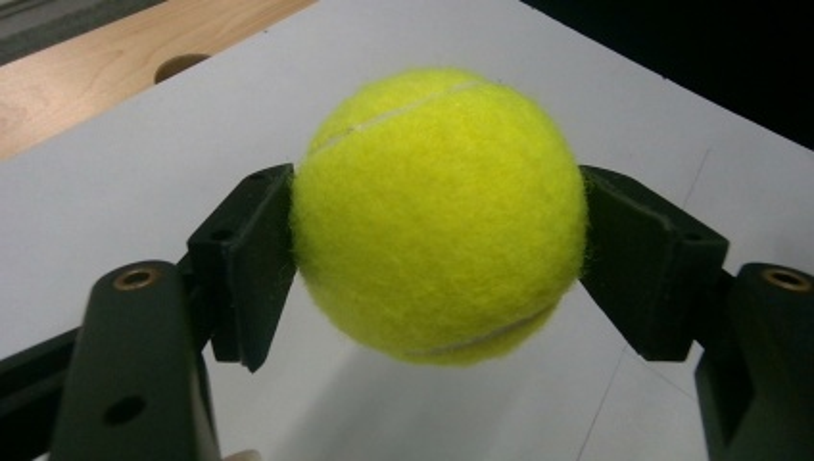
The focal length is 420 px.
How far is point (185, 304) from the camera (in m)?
0.067
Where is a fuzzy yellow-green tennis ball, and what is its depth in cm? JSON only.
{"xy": [440, 212], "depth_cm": 8.2}
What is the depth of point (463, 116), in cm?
8.5
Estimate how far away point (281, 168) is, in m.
0.106
